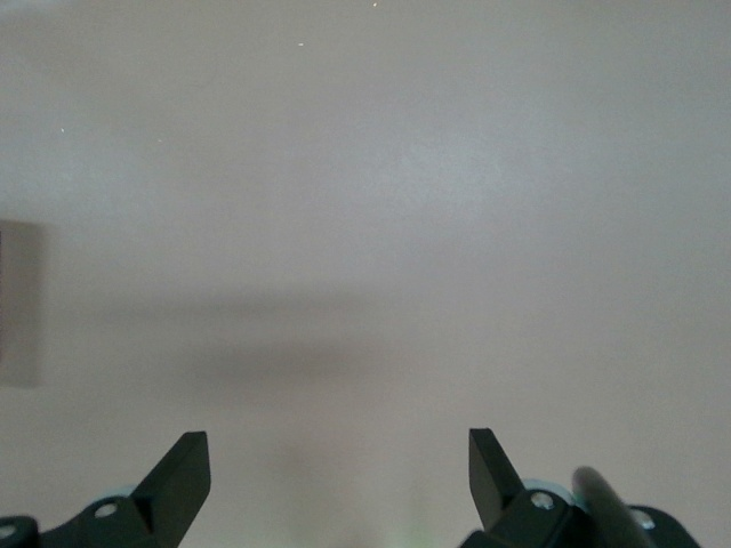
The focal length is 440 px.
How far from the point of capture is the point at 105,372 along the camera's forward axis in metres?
0.676

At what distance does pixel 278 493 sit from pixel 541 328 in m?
0.480

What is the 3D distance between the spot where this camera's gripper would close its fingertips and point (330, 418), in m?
0.536

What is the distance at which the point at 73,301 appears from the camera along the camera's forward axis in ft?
2.176

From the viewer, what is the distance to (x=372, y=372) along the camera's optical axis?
66.4 centimetres

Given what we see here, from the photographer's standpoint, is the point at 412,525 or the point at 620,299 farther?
the point at 412,525

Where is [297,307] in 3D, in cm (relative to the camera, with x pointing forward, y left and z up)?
(65.5, 10.5, -4.7)

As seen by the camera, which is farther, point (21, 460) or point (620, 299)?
point (21, 460)

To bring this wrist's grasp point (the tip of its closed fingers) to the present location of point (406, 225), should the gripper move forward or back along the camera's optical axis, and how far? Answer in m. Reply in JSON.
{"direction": "forward", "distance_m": 0.473}

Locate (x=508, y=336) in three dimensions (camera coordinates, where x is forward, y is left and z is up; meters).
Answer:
(0.651, -0.207, -0.089)

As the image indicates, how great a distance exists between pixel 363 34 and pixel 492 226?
0.322m

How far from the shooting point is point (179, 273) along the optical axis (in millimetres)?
654

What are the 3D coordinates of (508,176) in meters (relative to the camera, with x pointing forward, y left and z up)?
(0.624, -0.199, 0.141)

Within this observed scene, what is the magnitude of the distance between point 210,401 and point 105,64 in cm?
51.3

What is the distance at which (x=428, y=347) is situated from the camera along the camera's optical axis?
25.84 inches

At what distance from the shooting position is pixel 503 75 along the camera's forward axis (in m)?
0.608

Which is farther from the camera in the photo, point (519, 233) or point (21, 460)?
point (21, 460)

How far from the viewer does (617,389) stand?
0.655 meters

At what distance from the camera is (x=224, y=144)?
0.630 m

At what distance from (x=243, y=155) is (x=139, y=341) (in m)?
0.323

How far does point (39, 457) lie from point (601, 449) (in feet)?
2.879

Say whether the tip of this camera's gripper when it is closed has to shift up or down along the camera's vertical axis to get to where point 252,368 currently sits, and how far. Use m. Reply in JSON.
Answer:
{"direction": "down", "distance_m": 0.080}

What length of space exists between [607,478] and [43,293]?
2.963 feet

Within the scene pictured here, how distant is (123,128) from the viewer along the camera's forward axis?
2.071 feet

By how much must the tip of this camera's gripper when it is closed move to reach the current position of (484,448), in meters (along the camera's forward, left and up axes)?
(-0.029, -0.047, 0.007)
